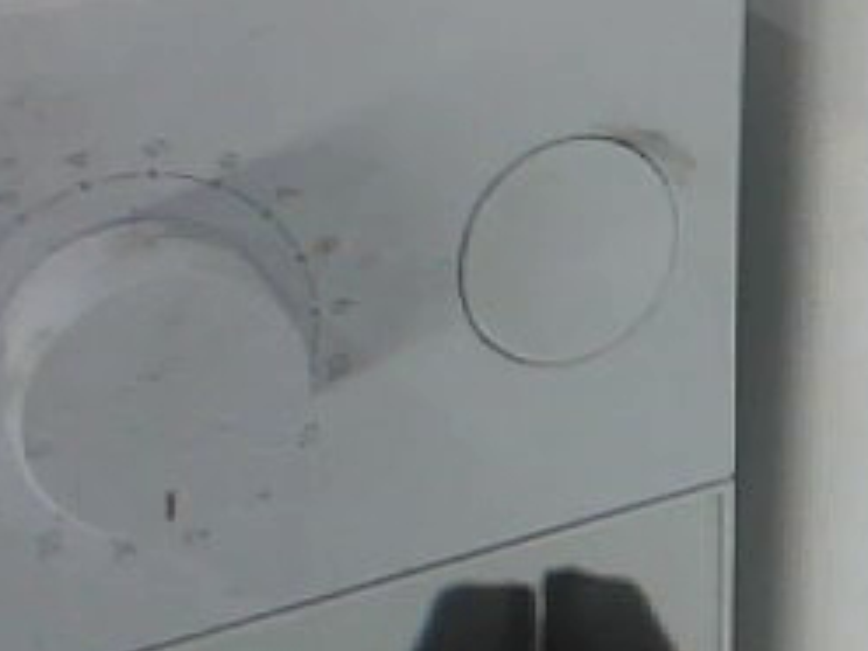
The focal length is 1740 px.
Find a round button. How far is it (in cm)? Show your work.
Pixel: (572, 239)
Edges: (483, 336), (652, 168)
Apparent span = sqrt((652 - 483)^2 + (336 - 168)^2) = 238 px
Real span ≈ 3.4 cm
Depth = focal length * real span / apparent span = 1740 * 3.4 / 238 = 24.9 cm
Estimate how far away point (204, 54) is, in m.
0.218
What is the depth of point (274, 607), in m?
0.251
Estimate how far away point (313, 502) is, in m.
0.247
